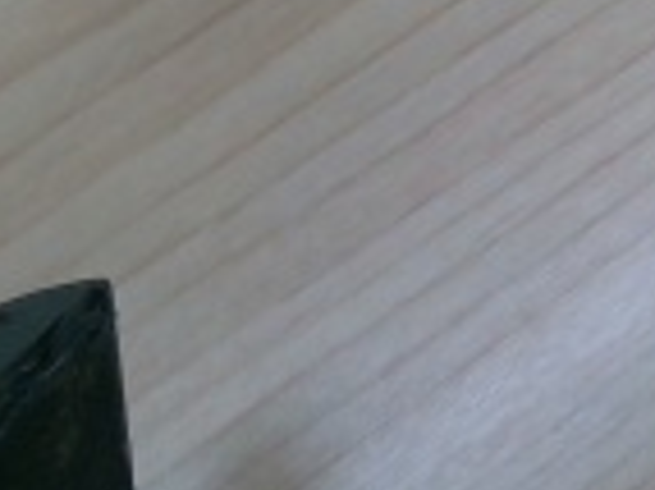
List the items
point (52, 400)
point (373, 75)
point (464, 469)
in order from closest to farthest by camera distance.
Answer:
point (52, 400) < point (464, 469) < point (373, 75)

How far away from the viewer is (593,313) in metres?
0.12

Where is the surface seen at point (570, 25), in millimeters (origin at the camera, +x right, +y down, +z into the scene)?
(35, -31, 140)

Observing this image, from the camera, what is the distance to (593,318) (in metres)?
0.12

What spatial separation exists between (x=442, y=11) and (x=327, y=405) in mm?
59

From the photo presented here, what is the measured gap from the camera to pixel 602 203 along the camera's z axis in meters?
0.13

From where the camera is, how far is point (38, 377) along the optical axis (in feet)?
0.26

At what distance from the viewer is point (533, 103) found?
13.6 cm

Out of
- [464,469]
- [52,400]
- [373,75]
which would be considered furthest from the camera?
[373,75]

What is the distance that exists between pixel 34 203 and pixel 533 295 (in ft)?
0.23

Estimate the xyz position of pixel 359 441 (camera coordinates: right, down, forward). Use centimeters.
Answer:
(0.4, 2.4, 12.3)

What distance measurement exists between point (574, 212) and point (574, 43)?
2.6cm

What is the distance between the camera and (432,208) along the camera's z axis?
13.3 cm

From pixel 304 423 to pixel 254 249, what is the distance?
0.03 meters

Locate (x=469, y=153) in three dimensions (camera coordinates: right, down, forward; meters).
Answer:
(0.020, -0.012, 0.135)

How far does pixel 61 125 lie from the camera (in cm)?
14.8

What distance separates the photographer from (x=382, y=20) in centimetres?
14.5

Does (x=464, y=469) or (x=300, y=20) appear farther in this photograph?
(x=300, y=20)

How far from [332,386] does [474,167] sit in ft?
0.12

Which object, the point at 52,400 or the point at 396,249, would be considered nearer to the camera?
the point at 52,400

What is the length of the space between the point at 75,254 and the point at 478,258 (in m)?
0.06

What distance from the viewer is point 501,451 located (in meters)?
0.12
